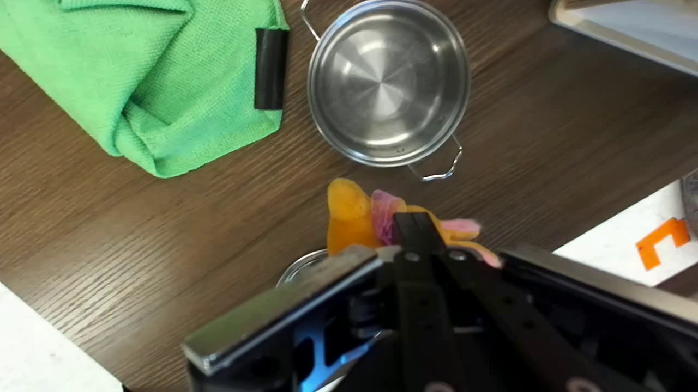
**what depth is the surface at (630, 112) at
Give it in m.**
approximately 0.281m

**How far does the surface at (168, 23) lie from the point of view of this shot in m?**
approximately 0.226m

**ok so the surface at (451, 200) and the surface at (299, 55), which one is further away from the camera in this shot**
the surface at (451, 200)

